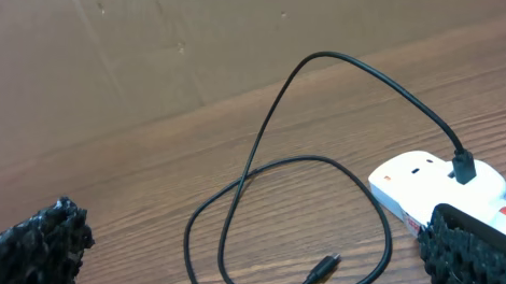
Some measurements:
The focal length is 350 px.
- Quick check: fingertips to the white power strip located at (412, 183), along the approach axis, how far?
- That'd be 159mm.
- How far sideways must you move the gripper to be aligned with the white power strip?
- 125mm to the right to line up with the white power strip.
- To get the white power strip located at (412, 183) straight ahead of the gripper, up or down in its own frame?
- For pointing at the white power strip located at (412, 183), the required vertical shift in the gripper frame is down.
